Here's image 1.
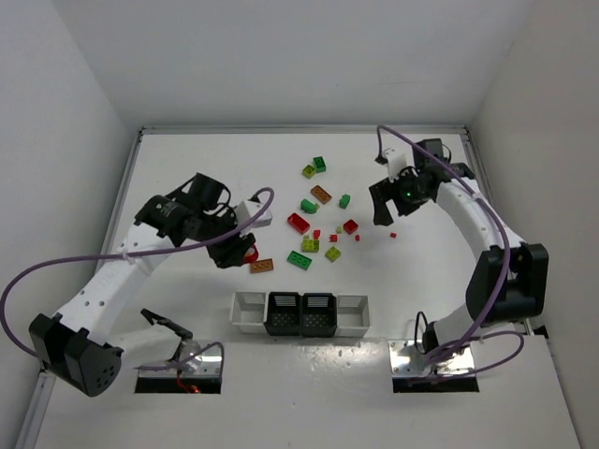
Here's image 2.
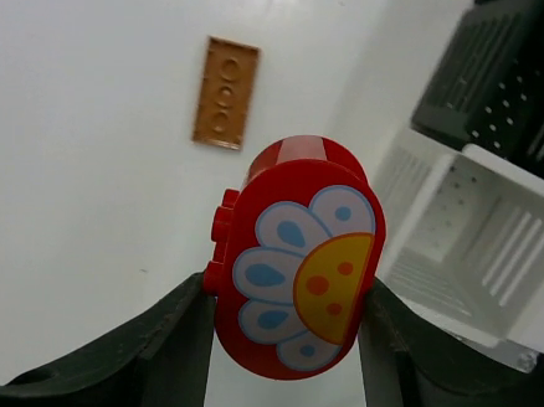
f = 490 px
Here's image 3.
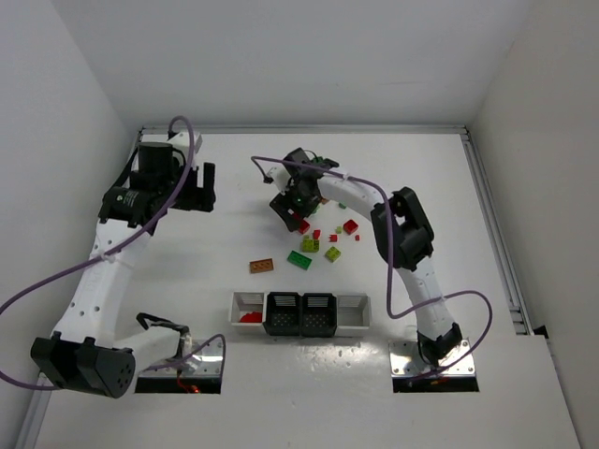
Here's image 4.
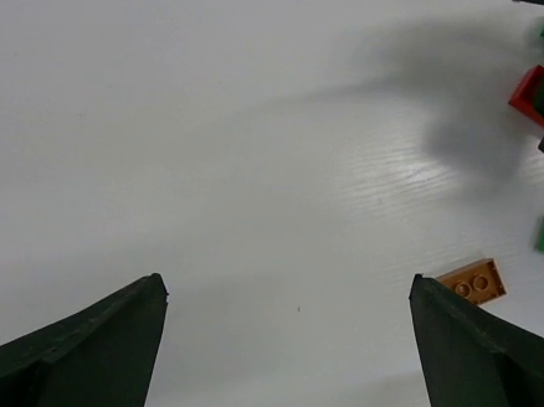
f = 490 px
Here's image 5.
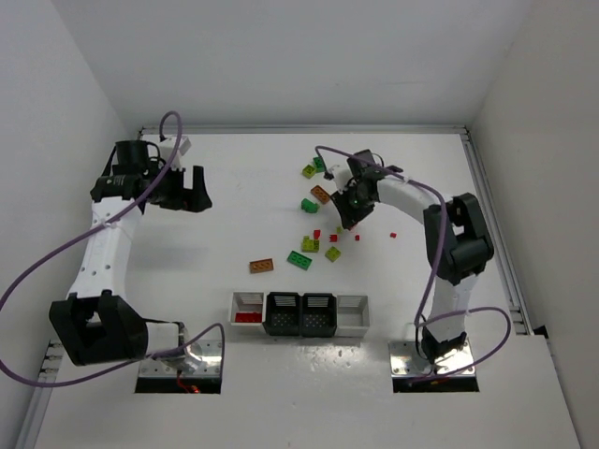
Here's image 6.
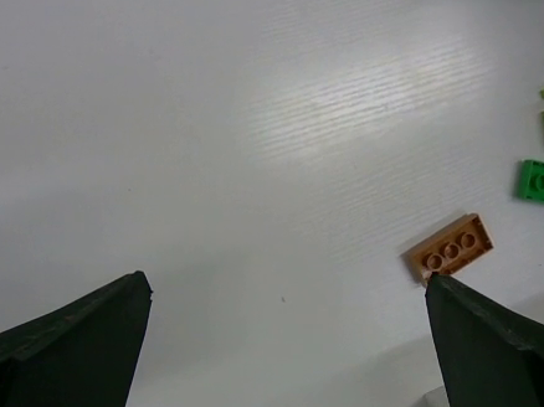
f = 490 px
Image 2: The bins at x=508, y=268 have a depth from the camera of 26.3cm.
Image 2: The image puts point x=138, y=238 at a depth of 33.8cm.
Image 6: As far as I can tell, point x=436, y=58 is 36.1cm from the camera.
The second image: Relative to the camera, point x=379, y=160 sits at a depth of 32.2cm.
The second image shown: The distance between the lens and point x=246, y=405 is 36.9cm.
